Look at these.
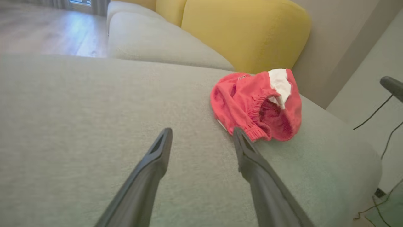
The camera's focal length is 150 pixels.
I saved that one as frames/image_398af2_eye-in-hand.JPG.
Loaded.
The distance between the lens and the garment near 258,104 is 21.0 centimetres.
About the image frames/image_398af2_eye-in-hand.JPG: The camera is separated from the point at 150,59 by 56.1 centimetres.
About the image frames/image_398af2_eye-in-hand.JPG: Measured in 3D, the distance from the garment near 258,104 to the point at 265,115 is 4.2 centimetres.
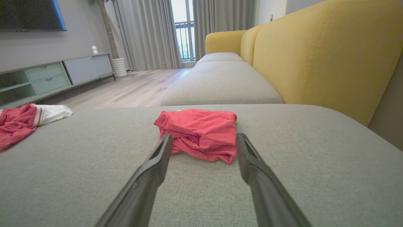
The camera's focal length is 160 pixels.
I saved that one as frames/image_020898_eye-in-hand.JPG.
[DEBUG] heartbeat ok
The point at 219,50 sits 265.9 centimetres from the camera.
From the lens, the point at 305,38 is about 52.9 centimetres away.
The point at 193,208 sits 19.6 centimetres from the camera.
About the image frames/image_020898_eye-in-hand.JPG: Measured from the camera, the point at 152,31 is 348.7 centimetres away.
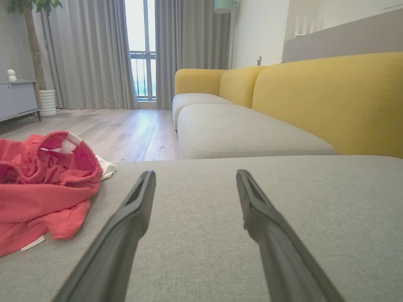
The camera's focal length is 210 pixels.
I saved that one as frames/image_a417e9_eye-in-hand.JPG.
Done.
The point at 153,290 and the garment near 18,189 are 19.1 centimetres apart.
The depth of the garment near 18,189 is 22.1 centimetres.
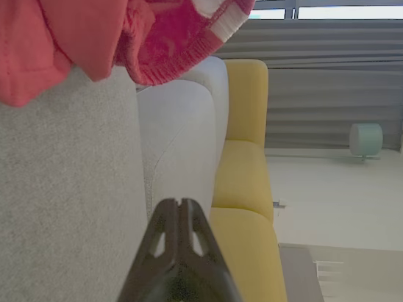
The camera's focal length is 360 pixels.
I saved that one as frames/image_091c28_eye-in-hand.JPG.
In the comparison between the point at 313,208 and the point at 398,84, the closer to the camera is the point at 313,208.
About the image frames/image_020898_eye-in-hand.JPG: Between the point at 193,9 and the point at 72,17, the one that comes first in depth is the point at 72,17.
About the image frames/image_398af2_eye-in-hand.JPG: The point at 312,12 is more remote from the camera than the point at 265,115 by 53.5 centimetres.
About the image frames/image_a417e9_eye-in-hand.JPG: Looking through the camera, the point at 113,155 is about 153.9 centimetres away.
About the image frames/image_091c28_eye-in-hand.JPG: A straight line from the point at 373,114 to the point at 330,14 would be 106.0 centimetres long.
